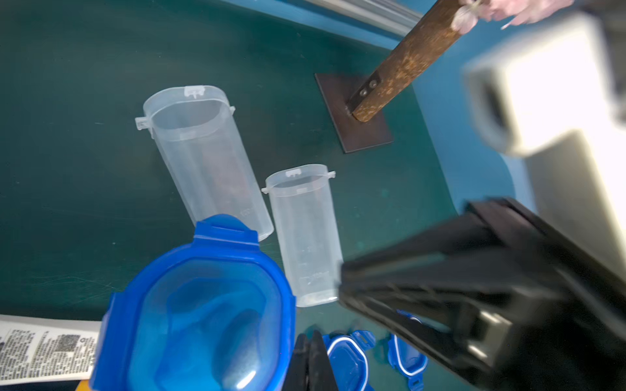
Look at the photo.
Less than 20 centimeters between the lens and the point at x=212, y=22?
No.

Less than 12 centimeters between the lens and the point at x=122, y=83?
No.

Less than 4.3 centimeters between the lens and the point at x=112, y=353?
No.

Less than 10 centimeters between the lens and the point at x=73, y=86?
No.

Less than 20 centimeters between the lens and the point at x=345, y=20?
No.

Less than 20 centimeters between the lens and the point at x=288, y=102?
No.

